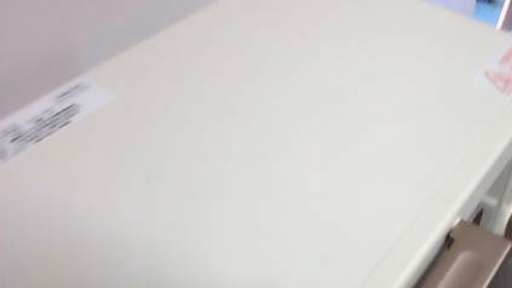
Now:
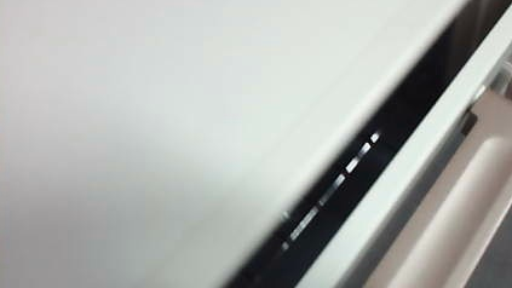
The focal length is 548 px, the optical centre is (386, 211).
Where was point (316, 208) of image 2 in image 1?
out of view
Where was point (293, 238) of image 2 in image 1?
out of view
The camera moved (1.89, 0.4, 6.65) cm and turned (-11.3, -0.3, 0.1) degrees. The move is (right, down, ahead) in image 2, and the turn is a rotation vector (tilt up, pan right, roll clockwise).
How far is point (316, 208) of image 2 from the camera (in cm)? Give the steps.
Match in image 1: out of view, so can't triangulate
Estimated depth ≈ 14.5 cm
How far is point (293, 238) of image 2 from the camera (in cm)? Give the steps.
Match in image 1: out of view, so can't triangulate
Estimated depth ≈ 14.1 cm
